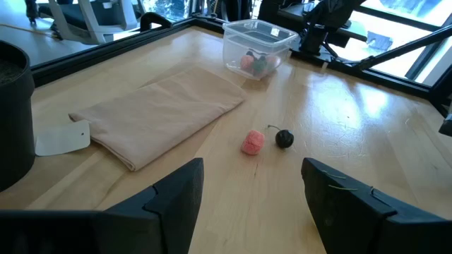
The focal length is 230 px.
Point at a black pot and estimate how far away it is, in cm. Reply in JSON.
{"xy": [16, 90], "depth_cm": 15.8}
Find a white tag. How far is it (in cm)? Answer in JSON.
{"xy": [61, 140], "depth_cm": 23.0}
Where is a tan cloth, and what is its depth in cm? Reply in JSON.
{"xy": [143, 122], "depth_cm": 27.9}
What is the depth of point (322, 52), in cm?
67.2
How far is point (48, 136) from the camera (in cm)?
23.5
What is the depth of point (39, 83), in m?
0.31
